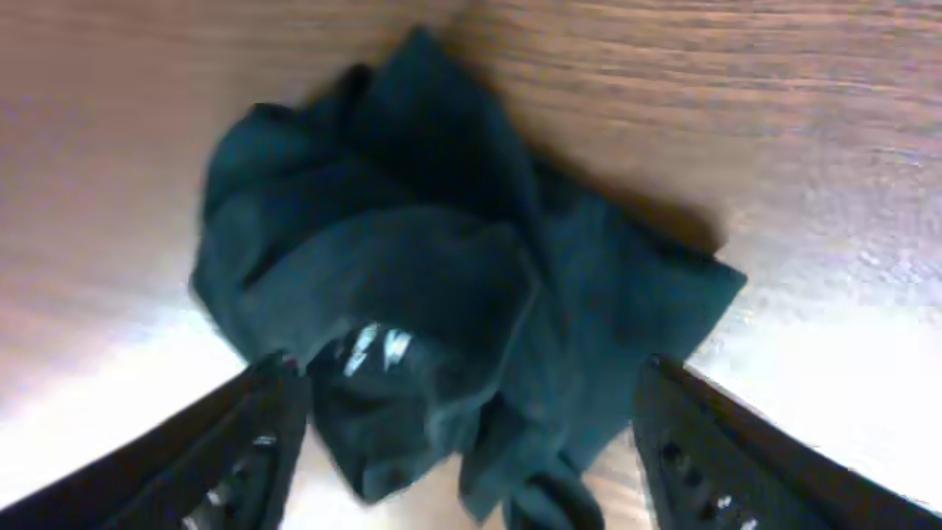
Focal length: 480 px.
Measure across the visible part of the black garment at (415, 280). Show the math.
True span ≈ 19.2 cm
Endpoints: (227, 136), (614, 434)
Span in the image = √((614 − 227)² + (434 − 136)²) = 488 px
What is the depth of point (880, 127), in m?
0.147
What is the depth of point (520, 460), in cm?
19.4
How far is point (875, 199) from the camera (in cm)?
15.3
